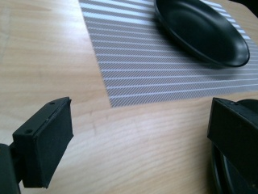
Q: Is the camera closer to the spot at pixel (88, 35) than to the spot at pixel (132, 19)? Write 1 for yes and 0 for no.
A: 1
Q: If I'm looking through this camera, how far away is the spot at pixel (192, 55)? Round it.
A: roughly 0.31 m
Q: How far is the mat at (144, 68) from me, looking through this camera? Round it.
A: roughly 0.24 m
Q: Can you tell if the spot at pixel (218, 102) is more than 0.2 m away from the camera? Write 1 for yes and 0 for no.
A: 0
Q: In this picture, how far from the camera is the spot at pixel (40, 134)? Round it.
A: roughly 0.06 m
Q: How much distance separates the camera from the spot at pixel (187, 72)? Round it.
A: roughly 0.28 m
